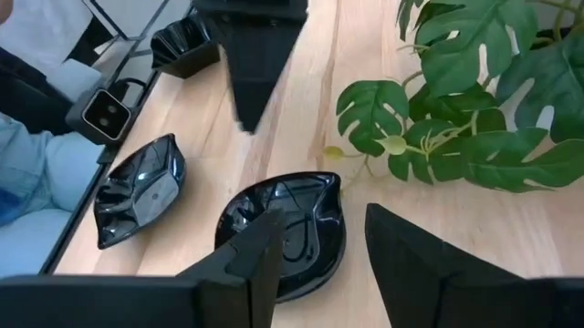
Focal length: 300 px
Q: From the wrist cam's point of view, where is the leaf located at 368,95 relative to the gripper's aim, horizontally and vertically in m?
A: 0.035m to the right / 0.032m up
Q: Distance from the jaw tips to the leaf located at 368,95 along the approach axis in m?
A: 0.090m
